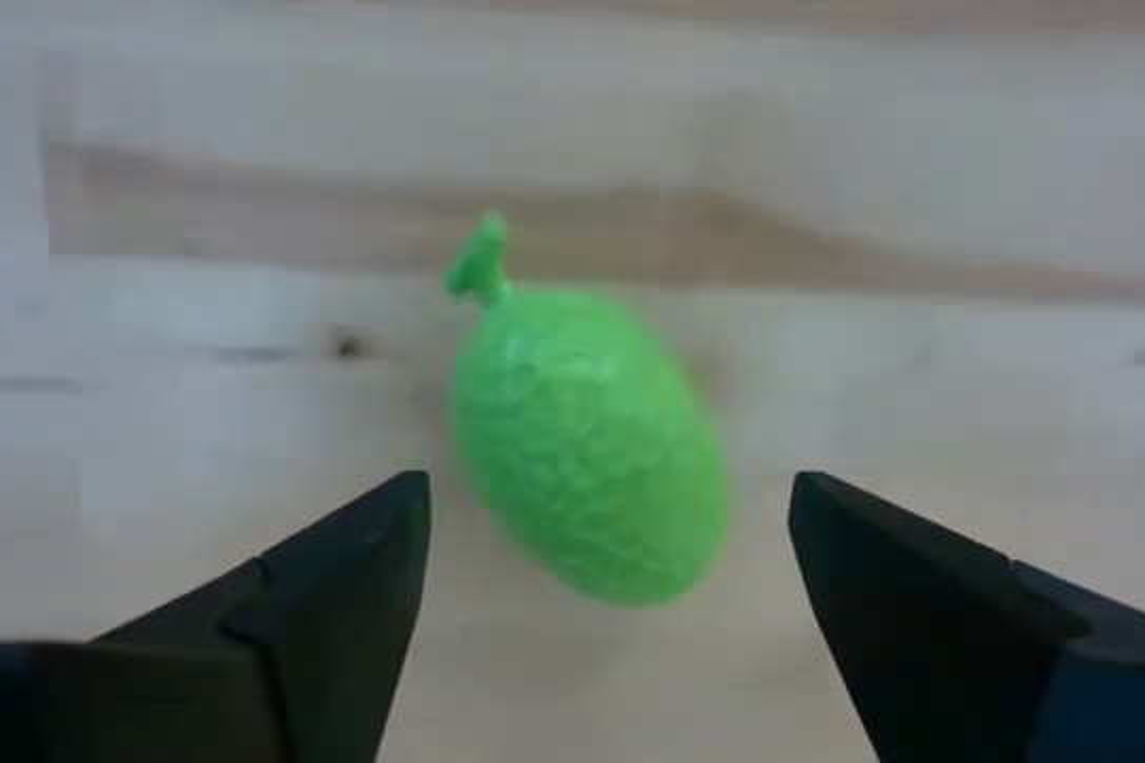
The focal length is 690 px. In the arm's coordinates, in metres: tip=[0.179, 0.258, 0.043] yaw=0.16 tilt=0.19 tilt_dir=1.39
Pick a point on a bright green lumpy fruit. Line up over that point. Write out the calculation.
Bright green lumpy fruit: pixel (590, 441)
Where the gripper would land: (609, 470)
Gap right in the image ≈ -0.004 m
Gap up in the image ≈ 0.006 m
Image right, in the arm's axes = (cos(yaw), sin(yaw)) = (cos(0.16), sin(0.16)) = (0.987, 0.159)
Image up, in the arm's axes = (-sin(yaw), cos(yaw)) = (-0.159, 0.987)
Move = gap right * image right + gap up * image up = -0.004 * (0.987, 0.159) + 0.006 * (-0.159, 0.987) = (-0.005, 0.005) m
Goal = tip + move = (0.179, 0.258) + (-0.005, 0.005) = (0.174, 0.263) m
Distance to move = sqrt((-0.005)^2 + 0.005^2) = 0.007 m
Lined up already (within 0.02 m)? 0.007 < 0.02, so yes
